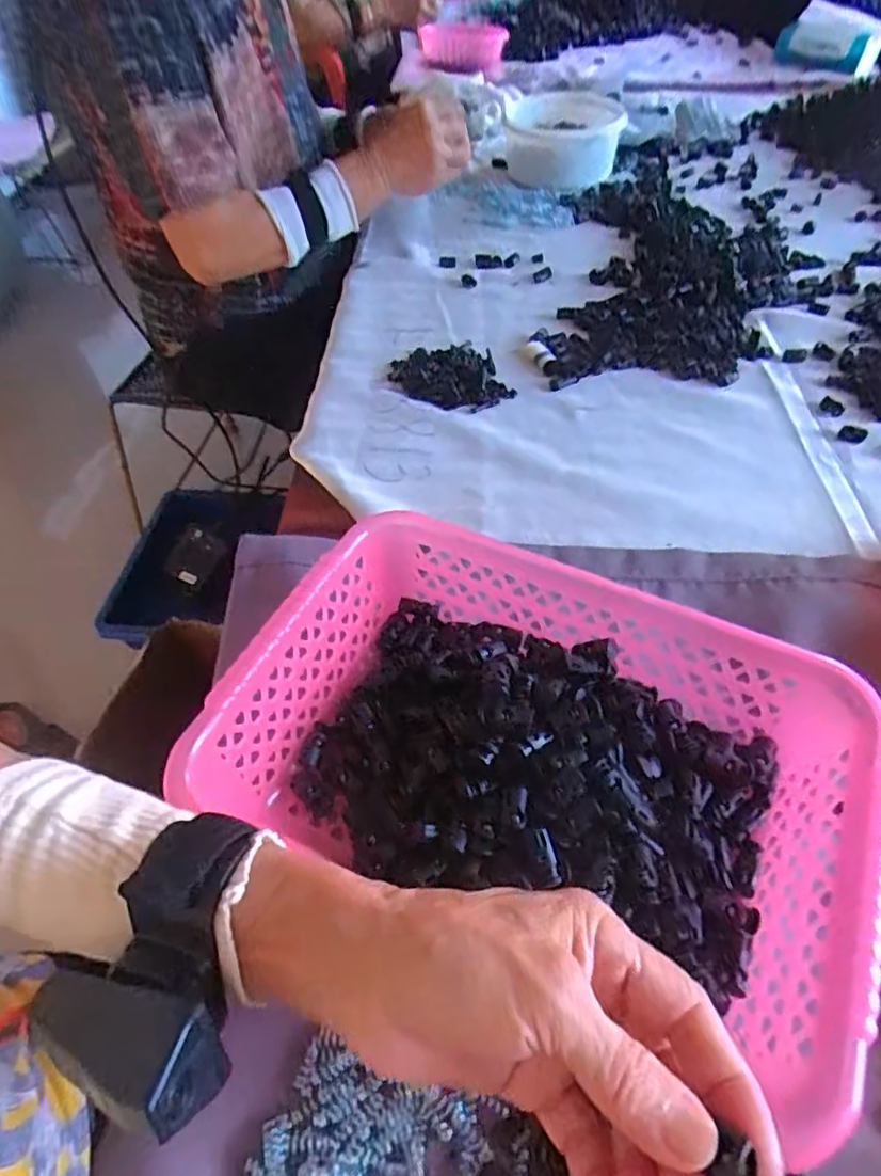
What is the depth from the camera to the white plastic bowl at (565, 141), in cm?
87.6
